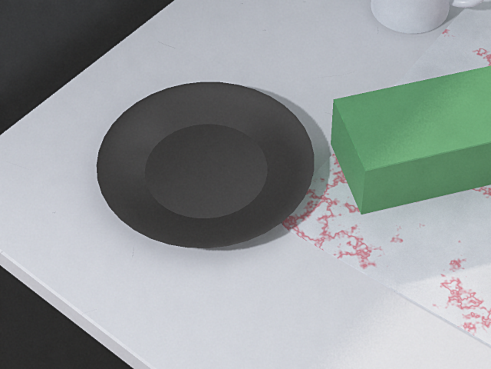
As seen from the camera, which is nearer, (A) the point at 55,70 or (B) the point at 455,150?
(B) the point at 455,150

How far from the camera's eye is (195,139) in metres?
1.050

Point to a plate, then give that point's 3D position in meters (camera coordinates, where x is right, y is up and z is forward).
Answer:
(205, 164), at (-0.036, 0.018, 1.030)

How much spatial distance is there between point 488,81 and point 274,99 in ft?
0.638

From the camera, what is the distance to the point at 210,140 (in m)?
1.049

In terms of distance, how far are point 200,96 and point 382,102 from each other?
0.581 ft

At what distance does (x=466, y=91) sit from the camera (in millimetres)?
1004

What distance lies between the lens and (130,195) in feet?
3.281

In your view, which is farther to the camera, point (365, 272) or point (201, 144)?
point (201, 144)

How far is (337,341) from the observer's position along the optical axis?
3.014 feet

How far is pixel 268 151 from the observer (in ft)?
3.400

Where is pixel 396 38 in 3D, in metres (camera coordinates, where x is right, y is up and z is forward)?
(0.150, 0.145, 1.138)

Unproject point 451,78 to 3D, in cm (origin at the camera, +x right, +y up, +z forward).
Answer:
(18.2, 9.4, 101.5)

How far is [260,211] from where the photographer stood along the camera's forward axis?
3.241 ft

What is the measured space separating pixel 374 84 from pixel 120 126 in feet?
0.807

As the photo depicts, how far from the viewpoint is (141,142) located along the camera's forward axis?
104.2 cm

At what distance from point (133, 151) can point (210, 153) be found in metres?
0.070
